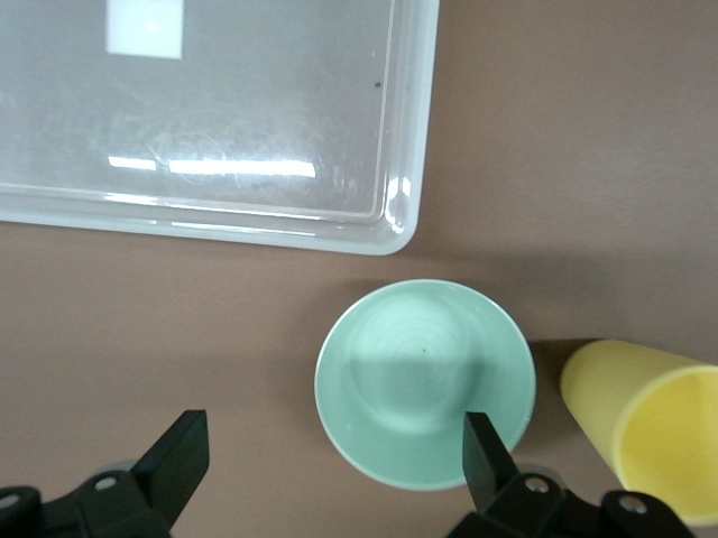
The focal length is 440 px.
required lateral move for the bowl at (415, 371): Right
TCP lateral offset to the cup at (651, 432): Right 17 centimeters
the cup at (651, 432) distance along gripper axis: 7 centimeters
